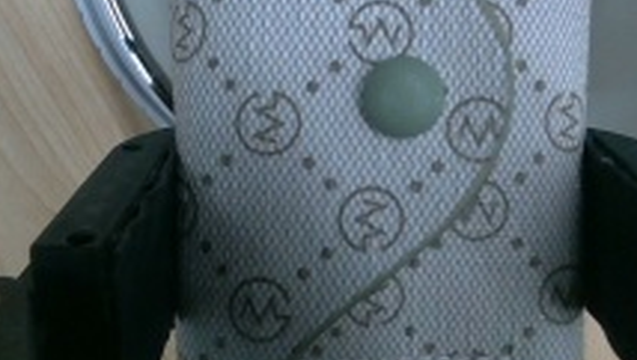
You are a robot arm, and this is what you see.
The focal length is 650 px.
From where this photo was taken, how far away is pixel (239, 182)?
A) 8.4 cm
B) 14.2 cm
A
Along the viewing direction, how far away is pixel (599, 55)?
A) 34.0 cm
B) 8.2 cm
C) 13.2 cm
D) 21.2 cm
C
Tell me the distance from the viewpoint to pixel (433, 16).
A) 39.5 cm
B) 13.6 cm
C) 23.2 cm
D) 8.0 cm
D
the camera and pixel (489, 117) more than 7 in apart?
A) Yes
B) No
B
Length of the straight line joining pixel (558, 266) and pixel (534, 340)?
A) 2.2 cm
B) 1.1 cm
B
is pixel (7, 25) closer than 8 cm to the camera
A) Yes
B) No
B
